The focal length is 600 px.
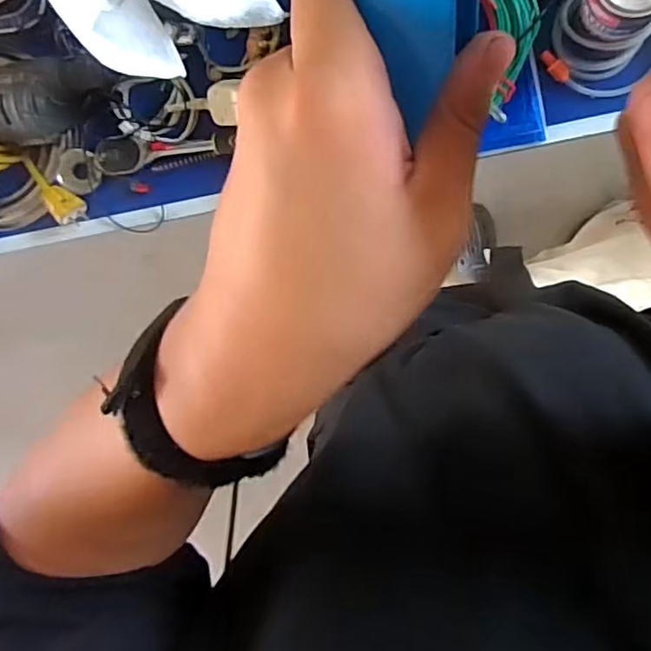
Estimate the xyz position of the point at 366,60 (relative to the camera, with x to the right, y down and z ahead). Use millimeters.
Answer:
(11, -67, 140)

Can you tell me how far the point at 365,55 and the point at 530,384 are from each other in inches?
9.38

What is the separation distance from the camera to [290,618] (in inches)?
10.02

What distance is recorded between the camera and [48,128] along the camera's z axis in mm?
649

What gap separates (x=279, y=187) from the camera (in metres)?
0.153

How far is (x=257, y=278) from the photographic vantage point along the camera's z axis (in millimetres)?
168

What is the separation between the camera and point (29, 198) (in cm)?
75.1

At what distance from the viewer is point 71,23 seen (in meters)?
0.551

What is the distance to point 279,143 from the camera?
5.78 inches

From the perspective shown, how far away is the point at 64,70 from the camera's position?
607mm

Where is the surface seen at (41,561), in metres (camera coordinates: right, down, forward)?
(-0.114, 0.091, 0.282)

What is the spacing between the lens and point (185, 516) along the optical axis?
333mm

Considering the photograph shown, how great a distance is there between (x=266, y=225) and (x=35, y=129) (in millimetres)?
598

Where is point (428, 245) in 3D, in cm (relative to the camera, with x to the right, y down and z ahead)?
(2.9, -2.4, 16.2)
